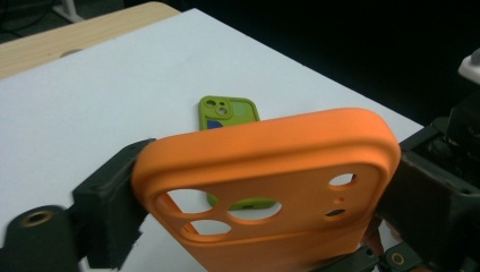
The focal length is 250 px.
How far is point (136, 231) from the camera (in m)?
0.08
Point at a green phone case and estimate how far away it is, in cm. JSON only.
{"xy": [225, 111], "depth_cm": 31.0}
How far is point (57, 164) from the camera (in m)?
0.23
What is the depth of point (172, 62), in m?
0.36
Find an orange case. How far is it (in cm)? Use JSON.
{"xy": [277, 159], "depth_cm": 6.3}
